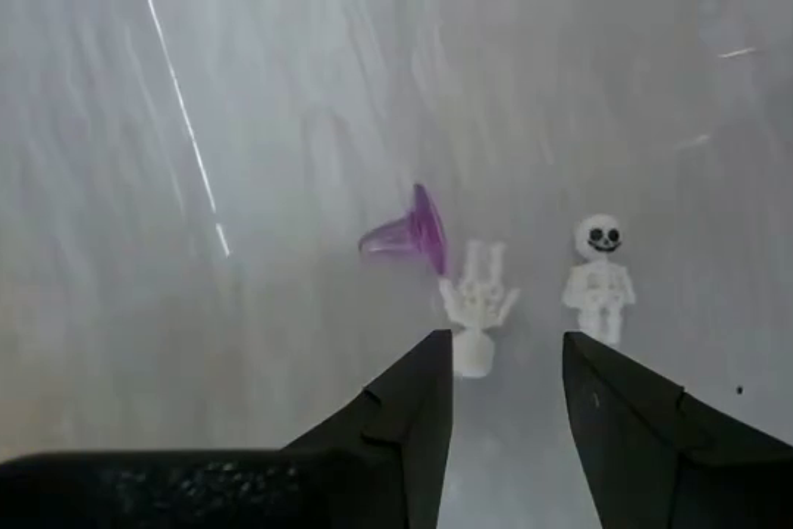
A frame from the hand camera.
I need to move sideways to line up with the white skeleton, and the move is 0.03 meters to the right.
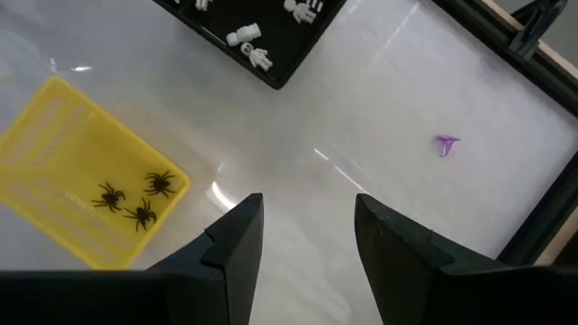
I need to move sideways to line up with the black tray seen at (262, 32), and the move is 0.04 meters to the left.
